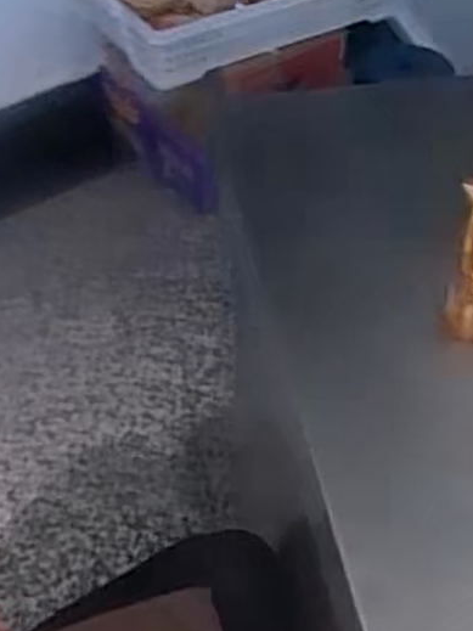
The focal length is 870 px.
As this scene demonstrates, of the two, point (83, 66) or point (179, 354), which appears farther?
point (83, 66)

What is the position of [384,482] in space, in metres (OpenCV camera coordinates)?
(0.079, 0.088, 0.467)

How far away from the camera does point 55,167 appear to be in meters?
1.882

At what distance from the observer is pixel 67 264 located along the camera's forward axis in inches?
66.85

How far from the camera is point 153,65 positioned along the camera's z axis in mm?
1485

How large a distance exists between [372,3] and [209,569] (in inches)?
48.78

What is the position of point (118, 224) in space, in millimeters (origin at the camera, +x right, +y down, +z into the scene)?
(-245, -191, 1801)

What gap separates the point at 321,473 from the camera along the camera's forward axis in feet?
1.540

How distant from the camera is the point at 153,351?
1.529 meters

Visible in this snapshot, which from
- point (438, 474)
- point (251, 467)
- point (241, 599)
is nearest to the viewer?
point (438, 474)

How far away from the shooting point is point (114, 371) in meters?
1.495

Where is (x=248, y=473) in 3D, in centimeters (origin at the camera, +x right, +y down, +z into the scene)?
(1.9, 23.8, 134.1)

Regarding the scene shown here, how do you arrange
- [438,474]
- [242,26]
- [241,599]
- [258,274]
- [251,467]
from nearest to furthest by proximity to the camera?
[438,474]
[241,599]
[251,467]
[242,26]
[258,274]

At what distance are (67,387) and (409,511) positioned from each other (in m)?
1.092

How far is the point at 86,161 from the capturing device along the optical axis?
6.154ft

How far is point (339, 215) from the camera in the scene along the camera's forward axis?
168.5cm

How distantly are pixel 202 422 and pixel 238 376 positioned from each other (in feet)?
0.363

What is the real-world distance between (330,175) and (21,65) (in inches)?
26.49

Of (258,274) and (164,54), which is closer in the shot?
(164,54)

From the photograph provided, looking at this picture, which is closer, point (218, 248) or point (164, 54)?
point (164, 54)

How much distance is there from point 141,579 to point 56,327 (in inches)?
34.91

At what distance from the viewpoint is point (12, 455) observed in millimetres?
1386

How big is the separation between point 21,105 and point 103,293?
0.463 meters
